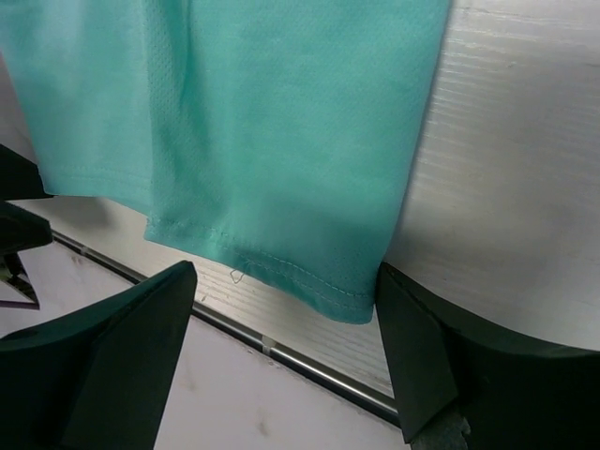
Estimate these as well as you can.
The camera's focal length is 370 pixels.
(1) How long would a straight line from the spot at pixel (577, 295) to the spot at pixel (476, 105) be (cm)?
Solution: 6.8 centimeters
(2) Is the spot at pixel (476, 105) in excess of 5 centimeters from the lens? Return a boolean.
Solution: true
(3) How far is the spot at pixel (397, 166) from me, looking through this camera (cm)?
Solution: 12.1 centimeters
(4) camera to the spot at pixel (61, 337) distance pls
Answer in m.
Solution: 0.073 meters
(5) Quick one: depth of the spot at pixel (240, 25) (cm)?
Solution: 12.7 centimeters
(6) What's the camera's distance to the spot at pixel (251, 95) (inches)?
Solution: 5.3 inches
